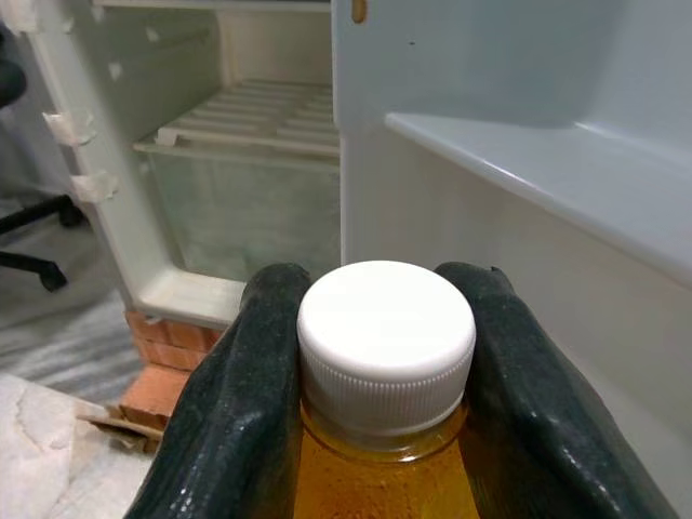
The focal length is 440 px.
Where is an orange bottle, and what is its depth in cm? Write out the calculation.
Location: (387, 330)
Edges: (303, 390), (463, 390)
Size in the image = 463 - 303 = 160 px
Physical size ≈ 2.4 cm
Distance = focal length · physical size / size in the image = 440 · 2.4 / 160 = 6.6 cm
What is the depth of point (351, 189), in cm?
30.2
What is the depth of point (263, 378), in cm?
5.9
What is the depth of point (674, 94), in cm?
18.5
